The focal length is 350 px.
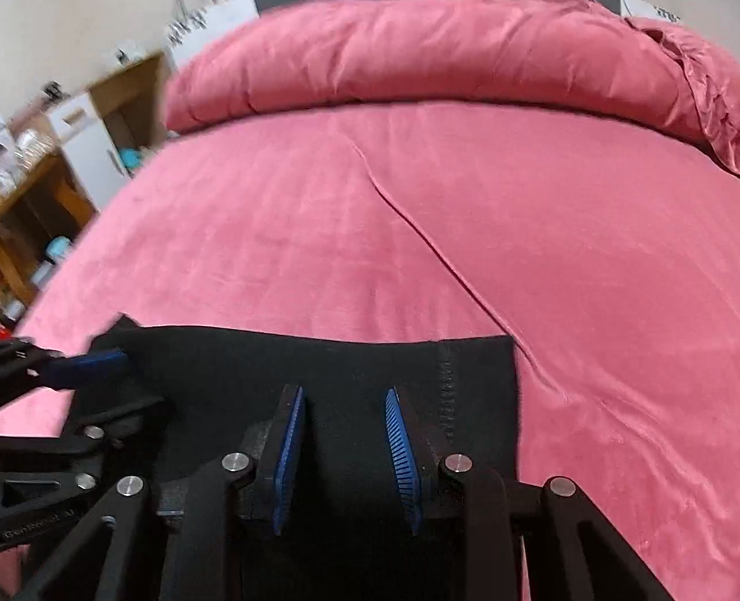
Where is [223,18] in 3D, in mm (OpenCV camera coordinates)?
(-717, -1467, 1260)

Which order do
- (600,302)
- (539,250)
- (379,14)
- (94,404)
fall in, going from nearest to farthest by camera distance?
1. (94,404)
2. (600,302)
3. (539,250)
4. (379,14)

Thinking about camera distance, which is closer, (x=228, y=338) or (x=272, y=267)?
(x=228, y=338)

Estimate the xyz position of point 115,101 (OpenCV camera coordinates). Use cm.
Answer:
(-140.2, -113.3, 135.3)

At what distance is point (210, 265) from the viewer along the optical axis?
31.3cm

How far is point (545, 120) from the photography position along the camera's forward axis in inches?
18.37

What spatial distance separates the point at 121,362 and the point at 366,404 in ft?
0.482

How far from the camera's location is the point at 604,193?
32.1 centimetres

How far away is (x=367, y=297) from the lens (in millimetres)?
258

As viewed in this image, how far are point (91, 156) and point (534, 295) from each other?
1.758 meters

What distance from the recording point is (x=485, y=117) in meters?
0.476

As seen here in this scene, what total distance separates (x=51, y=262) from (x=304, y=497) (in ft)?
5.058

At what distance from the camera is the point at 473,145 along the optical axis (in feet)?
1.345

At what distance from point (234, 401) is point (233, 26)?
1959 mm

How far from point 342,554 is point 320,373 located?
0.271 ft

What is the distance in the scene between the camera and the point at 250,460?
0.077 meters

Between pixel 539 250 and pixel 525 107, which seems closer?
pixel 539 250

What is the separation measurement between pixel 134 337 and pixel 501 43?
2.072ft

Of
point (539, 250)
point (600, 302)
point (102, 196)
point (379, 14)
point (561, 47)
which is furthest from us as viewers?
point (102, 196)

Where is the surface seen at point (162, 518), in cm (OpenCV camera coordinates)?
(-4.5, 4.9, 5.8)

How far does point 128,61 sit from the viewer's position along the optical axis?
141.3cm

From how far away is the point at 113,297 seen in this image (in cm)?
30.9

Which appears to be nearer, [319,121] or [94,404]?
[94,404]
